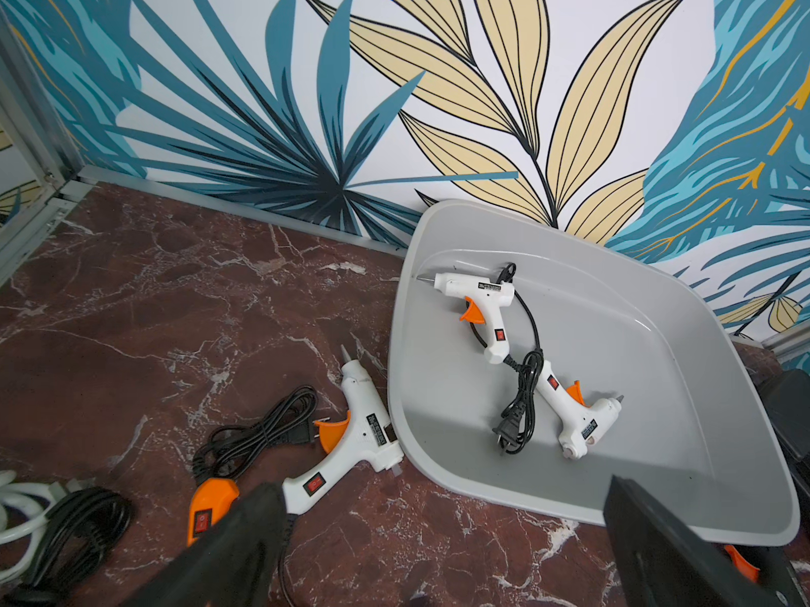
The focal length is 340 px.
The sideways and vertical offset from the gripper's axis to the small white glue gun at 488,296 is 55 mm to the right and 100 mm down.
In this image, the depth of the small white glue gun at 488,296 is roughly 428 mm.
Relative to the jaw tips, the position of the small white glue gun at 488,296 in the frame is higher.
